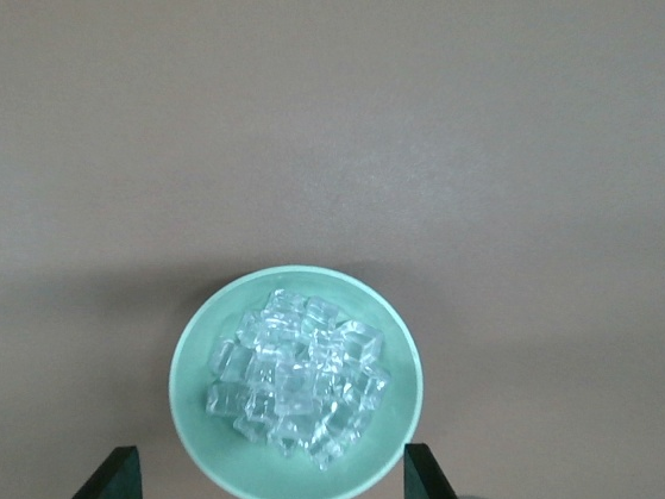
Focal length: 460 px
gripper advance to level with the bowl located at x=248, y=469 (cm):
10
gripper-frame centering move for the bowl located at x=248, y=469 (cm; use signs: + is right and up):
-2, -6
